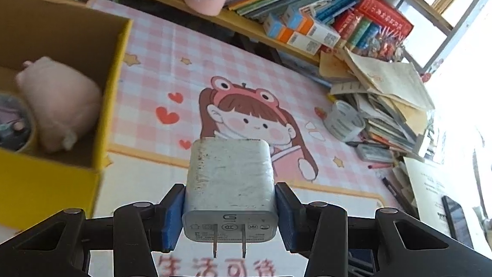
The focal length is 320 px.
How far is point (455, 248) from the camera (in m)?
0.063
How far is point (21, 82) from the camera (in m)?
0.281
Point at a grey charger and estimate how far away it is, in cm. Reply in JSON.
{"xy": [230, 190], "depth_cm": 12.7}
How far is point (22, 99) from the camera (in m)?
0.276
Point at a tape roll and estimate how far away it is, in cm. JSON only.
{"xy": [1, 121], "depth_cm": 25.1}
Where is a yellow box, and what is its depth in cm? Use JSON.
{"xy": [17, 181], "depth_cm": 17.8}
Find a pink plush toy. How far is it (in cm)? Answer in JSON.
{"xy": [60, 112], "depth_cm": 27.1}
